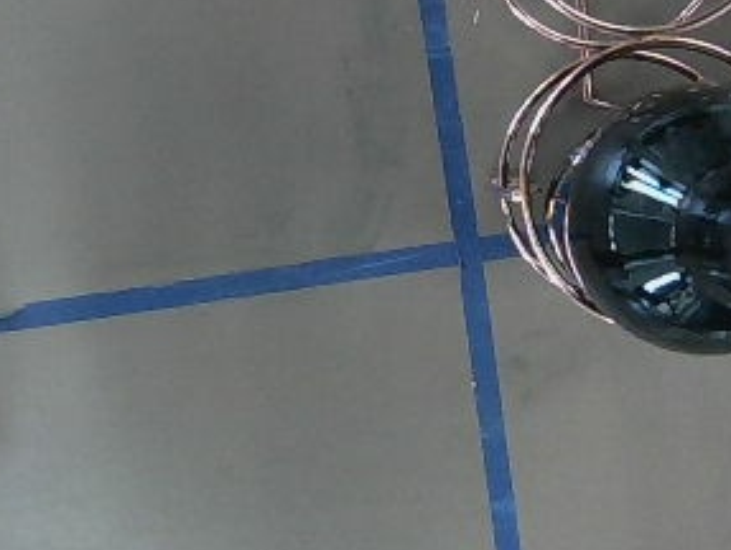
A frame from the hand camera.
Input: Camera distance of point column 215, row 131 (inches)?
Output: Maybe 17.9 in.
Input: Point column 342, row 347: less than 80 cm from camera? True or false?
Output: true
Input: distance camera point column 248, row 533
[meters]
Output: Roughly 0.476 m.
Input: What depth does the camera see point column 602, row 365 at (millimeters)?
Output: Looks like 463 mm.
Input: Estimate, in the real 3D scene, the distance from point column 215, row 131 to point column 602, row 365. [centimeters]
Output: Roughly 17.7 cm in a straight line.
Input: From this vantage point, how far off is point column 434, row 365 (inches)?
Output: 18.3 in.
